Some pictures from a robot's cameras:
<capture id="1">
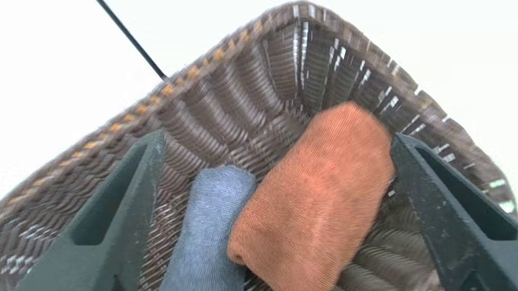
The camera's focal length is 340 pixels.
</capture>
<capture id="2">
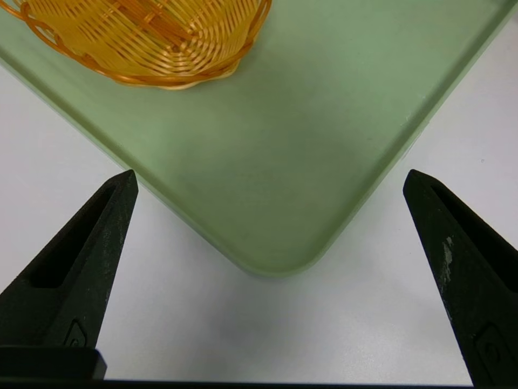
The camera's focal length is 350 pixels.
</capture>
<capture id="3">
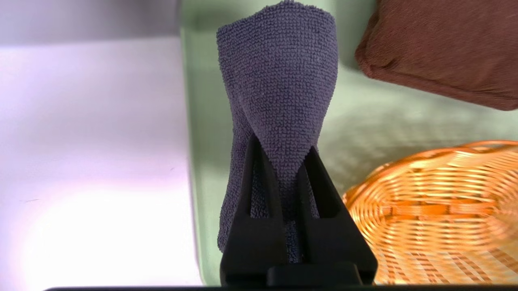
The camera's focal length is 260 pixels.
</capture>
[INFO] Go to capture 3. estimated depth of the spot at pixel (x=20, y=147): 21.7 centimetres
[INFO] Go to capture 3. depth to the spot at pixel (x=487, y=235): 20.2 centimetres
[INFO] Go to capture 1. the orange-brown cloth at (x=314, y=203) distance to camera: 20.1 centimetres
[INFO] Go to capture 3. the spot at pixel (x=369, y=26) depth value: 18.3 centimetres
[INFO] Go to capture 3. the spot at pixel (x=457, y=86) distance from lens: 17.2 centimetres
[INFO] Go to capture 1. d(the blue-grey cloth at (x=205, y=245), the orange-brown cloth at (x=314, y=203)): 8.0 centimetres
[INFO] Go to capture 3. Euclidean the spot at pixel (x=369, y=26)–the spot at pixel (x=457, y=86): 7.1 centimetres
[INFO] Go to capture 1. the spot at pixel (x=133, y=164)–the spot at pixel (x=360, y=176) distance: 14.9 centimetres
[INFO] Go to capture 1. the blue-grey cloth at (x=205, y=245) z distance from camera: 22.4 centimetres
